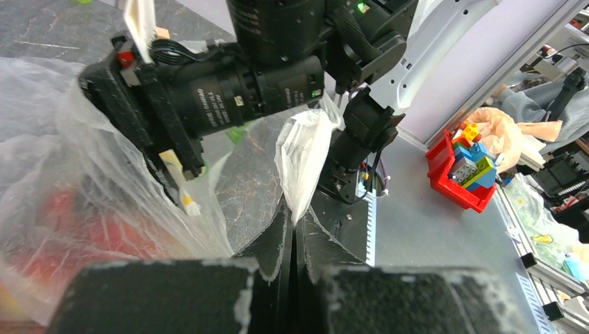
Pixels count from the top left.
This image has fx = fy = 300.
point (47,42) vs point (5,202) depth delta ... 15.4 centimeters
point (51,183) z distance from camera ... 29.3 centimeters
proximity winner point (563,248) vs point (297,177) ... Point (297,177)
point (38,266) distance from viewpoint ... 24.6 centimeters
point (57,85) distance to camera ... 37.6 centimeters
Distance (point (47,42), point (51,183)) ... 25.7 centimeters
